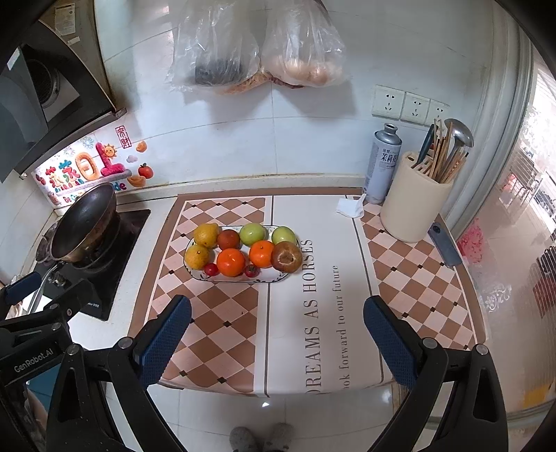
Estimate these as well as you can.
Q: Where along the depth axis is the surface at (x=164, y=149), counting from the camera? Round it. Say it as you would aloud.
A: fifty-six centimetres
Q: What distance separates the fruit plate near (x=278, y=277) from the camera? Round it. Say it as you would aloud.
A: forty-six centimetres
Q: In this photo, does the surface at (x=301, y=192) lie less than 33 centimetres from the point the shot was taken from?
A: no
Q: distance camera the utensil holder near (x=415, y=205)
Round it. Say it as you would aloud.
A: forty-three centimetres
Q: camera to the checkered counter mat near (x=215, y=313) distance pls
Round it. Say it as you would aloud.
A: forty-three centimetres
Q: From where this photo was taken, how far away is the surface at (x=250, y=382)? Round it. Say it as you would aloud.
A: thirty-four centimetres
